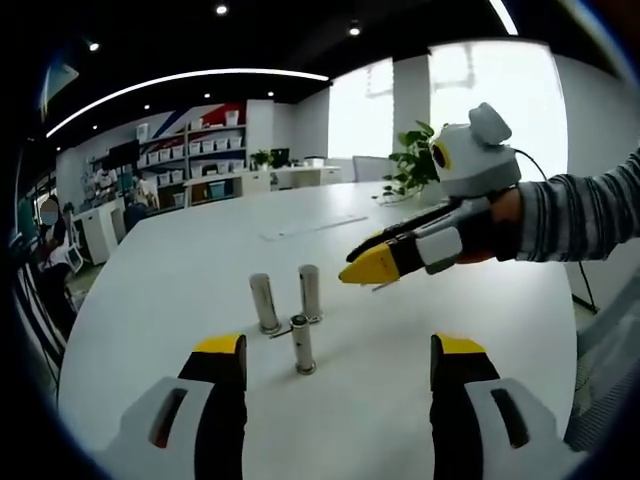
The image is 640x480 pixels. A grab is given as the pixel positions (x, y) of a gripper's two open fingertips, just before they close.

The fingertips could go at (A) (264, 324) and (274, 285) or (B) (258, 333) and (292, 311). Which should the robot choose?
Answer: A

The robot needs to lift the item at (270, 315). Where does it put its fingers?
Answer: [[245, 303], [282, 306]]

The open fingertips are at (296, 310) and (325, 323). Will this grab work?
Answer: No

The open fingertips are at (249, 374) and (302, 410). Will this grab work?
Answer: No

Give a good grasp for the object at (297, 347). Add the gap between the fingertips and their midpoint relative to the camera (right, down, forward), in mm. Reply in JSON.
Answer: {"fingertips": [[280, 348], [324, 344]], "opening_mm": 35, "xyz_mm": [-24, 80, 153]}

